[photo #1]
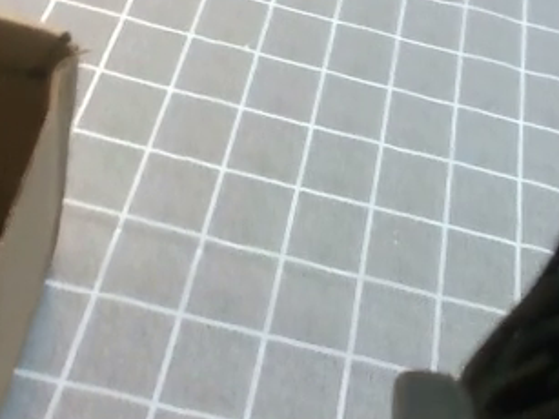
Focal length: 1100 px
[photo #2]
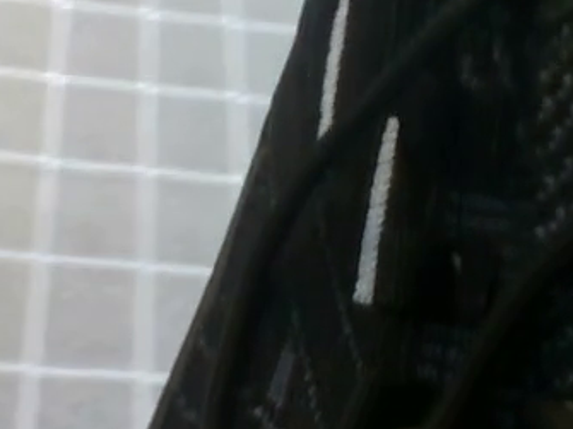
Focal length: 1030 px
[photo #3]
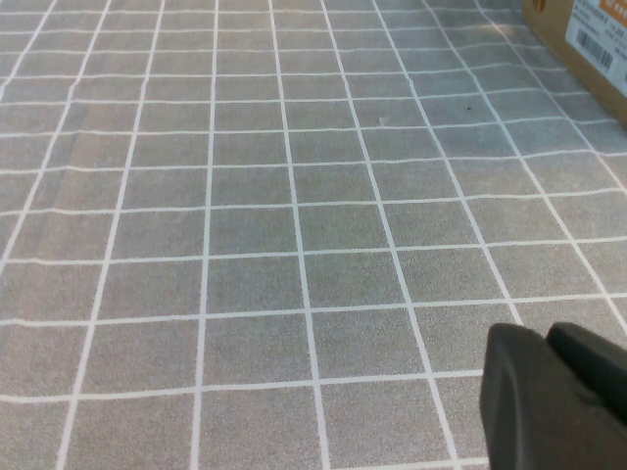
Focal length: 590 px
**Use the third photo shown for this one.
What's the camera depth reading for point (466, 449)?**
approximately 228 millimetres

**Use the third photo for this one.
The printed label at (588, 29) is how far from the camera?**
approximately 434 millimetres

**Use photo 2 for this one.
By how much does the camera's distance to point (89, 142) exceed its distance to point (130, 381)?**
approximately 63 millimetres

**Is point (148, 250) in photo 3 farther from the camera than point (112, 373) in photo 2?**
no

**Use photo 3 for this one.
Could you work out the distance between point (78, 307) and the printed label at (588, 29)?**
approximately 393 millimetres

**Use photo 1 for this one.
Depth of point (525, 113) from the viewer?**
approximately 630 millimetres

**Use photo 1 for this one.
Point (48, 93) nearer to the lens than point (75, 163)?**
yes

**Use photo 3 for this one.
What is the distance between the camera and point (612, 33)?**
approximately 408 millimetres

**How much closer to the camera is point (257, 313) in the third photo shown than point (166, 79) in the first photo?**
317 millimetres

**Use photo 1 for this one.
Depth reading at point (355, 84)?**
approximately 620 millimetres

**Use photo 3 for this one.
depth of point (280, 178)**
approximately 354 millimetres

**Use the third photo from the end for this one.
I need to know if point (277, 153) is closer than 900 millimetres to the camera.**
yes

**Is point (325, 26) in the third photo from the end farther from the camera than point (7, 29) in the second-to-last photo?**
yes

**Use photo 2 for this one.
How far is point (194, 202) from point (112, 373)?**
approximately 85 millimetres

